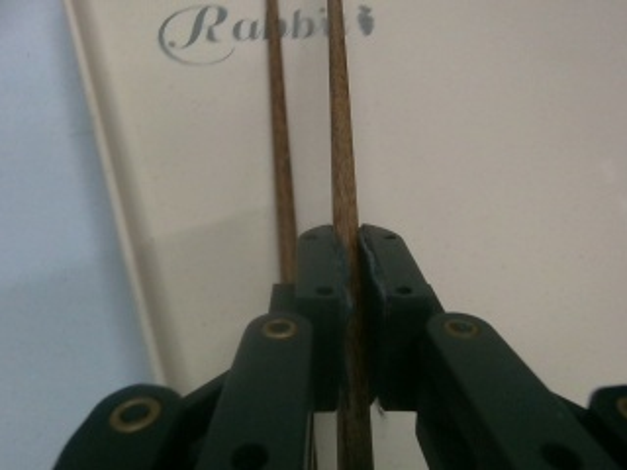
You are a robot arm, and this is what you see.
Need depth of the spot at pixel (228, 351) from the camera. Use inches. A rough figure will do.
Depth: 5 in.

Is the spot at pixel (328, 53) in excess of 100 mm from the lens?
Yes.

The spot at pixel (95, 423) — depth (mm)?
Around 54 mm.

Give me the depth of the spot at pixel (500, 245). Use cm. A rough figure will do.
About 17 cm.

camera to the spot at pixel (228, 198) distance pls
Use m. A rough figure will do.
It's roughly 0.14 m from the lens.

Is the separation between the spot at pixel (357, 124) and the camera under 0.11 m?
No.

